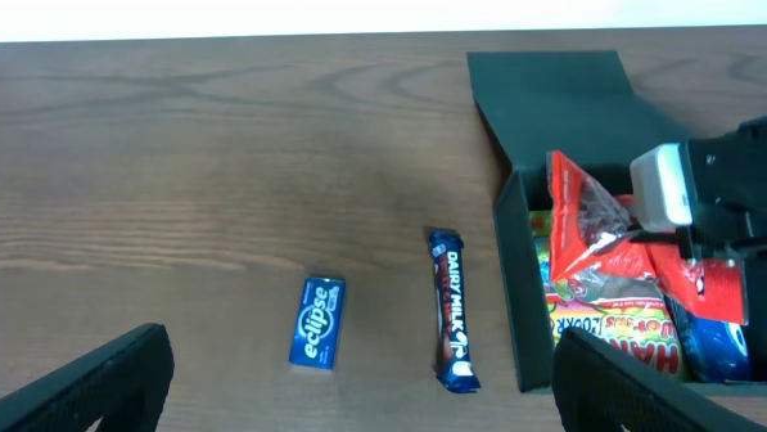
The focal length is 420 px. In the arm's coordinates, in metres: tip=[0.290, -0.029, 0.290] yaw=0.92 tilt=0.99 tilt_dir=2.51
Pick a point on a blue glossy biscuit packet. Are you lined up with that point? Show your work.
Blue glossy biscuit packet: at (454, 368)
Going straight down, the gripper lands at: (364, 418)
Error right in the picture: about 0.075 m
Error up in the picture: about 0.037 m
Picture right, in the arm's axes = (cos(yaw), sin(yaw)) = (cos(0.92), sin(0.92)) = (0.606, 0.796)
Picture up, in the arm's axes = (-sin(yaw), cos(yaw)) = (-0.796, 0.606)
Move = error right * picture right + error up * picture up = 0.075 * (0.606, 0.796) + 0.037 * (-0.796, 0.606) = (0.016, 0.082) m
Target = tip + move = (0.290, -0.029) + (0.016, 0.082) = (0.306, 0.053) m
Distance to move = sqrt(0.016^2 + 0.082^2) = 0.084 m
Lined up (within 0.02 m)? 0.084 >= 0.02, so no
